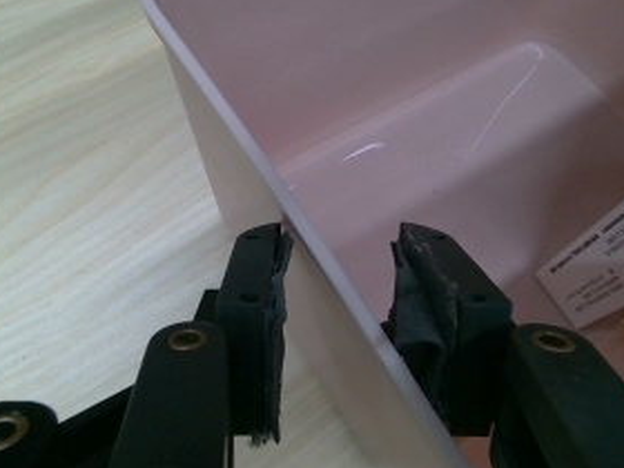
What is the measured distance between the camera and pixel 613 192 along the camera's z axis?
235 mm

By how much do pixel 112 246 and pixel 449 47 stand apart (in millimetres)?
187

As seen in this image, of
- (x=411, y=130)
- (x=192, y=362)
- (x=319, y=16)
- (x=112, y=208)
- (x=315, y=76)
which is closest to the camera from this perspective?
(x=192, y=362)

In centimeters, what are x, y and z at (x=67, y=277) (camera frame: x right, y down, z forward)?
(-10.9, 1.9, 21.1)

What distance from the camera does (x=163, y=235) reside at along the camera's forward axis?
0.22m

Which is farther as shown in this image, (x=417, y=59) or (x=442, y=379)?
(x=417, y=59)

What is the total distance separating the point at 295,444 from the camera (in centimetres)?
18.8

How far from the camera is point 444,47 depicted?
0.24m

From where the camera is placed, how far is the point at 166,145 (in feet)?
0.79

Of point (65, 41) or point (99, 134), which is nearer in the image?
point (99, 134)

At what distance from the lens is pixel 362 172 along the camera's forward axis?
23.5cm

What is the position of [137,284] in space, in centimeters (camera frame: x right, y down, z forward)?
(-7.7, 2.2, 21.1)

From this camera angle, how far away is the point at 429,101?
0.828ft

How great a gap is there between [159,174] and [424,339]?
187 mm

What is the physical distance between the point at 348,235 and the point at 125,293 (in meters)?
0.10

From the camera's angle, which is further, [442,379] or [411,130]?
[411,130]

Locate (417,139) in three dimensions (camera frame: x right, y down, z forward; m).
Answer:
(0.053, -0.047, 0.243)

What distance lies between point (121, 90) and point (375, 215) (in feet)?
0.49

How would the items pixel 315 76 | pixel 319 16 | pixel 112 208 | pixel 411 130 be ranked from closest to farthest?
pixel 319 16
pixel 315 76
pixel 112 208
pixel 411 130

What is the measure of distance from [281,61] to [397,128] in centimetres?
8.5

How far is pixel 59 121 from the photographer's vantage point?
0.799 ft

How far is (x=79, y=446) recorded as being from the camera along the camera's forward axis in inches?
2.46

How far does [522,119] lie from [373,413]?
0.20 metres
